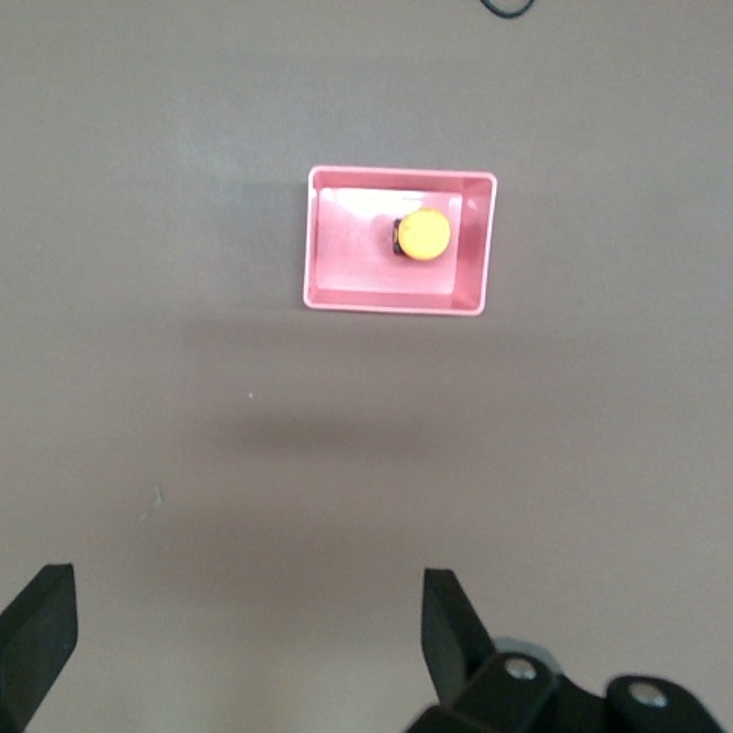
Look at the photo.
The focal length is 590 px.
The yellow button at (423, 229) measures 40mm across.
